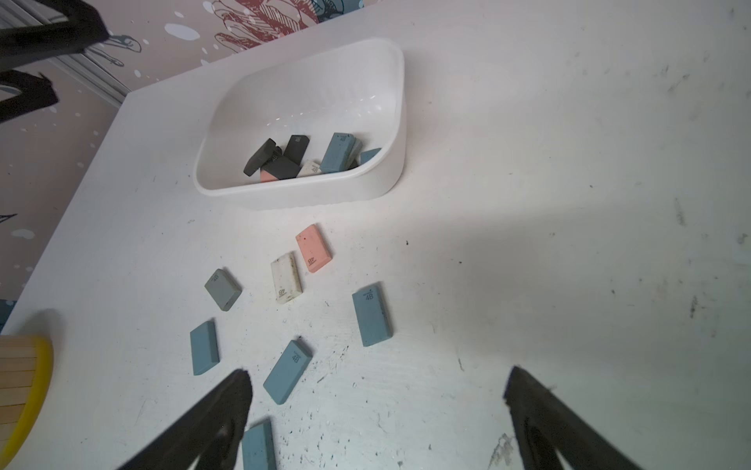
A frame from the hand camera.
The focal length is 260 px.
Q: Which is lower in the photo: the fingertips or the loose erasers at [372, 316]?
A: The fingertips.
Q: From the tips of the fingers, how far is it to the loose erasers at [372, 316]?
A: 13.8 cm.
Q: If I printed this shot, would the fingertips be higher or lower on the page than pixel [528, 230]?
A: Lower.
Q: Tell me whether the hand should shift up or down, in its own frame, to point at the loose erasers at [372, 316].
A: Down.
